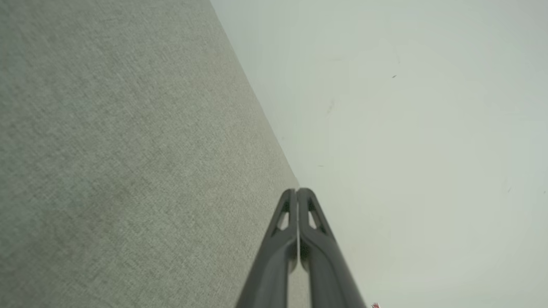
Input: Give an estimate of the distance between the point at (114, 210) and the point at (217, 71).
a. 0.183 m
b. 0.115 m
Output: a
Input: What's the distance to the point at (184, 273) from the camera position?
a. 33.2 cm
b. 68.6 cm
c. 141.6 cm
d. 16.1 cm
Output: d
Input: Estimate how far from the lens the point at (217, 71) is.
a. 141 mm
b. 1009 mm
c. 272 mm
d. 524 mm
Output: c
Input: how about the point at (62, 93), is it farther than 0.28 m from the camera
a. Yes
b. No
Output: b
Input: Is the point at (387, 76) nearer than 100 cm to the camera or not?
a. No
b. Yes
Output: b
